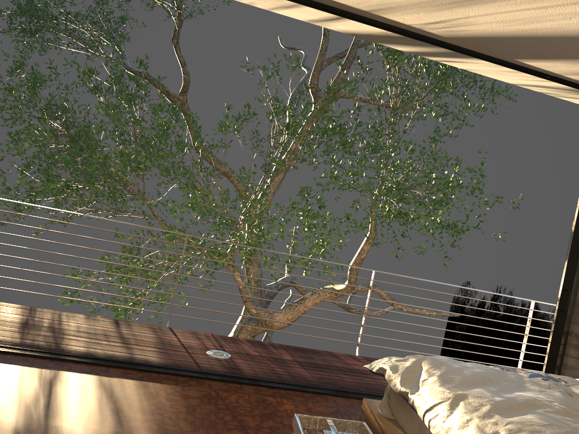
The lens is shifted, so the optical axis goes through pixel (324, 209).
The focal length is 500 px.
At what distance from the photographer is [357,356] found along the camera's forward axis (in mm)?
4380

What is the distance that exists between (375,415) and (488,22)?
2.14 m

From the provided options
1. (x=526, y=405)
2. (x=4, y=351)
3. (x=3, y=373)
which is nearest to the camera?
(x=526, y=405)

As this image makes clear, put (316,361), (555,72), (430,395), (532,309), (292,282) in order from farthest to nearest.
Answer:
(292,282)
(532,309)
(316,361)
(555,72)
(430,395)

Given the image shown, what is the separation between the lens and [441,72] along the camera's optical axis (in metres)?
7.91

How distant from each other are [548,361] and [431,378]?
1886 millimetres

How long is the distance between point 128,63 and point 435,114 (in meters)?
7.05

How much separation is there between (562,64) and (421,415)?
7.83 feet

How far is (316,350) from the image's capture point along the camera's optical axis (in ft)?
14.1

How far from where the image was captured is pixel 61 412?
2.35m

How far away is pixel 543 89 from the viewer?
4.24 m

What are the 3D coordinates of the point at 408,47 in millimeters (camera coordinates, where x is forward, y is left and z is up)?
(3934, -663, 1274)

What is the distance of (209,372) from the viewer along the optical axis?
3223mm

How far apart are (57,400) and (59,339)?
0.90 metres

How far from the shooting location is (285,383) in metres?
3.33

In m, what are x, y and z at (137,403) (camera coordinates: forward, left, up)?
(2.61, 0.98, -1.01)

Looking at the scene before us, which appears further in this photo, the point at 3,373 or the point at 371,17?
the point at 371,17

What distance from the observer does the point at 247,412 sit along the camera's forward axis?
2779mm

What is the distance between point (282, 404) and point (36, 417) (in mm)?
1300

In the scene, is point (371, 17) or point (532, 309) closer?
point (371, 17)

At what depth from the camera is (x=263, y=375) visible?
134 inches

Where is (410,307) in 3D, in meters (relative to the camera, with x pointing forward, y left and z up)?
(11.68, -2.00, -2.28)

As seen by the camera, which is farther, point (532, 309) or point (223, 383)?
point (532, 309)
